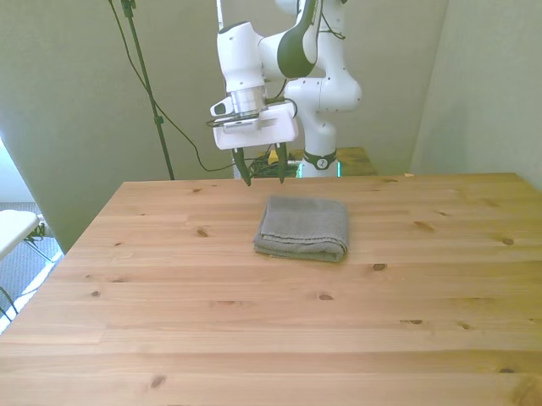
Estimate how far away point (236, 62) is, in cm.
68.2
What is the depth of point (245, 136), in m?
0.77
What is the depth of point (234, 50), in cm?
67.5
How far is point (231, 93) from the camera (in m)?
0.71
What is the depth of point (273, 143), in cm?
75.6
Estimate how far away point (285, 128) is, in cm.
72.4
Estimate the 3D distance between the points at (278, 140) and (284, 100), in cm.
8.7
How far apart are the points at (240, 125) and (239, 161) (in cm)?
9.0
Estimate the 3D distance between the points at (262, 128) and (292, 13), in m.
0.34
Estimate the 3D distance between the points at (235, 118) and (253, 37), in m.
0.17
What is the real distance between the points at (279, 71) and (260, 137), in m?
0.15
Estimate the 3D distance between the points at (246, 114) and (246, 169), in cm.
14.3
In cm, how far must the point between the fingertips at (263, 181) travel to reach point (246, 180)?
4.2
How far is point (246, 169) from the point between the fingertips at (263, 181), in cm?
5.2
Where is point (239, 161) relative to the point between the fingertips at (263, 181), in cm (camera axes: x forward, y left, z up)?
-0.9, 5.9, 4.6
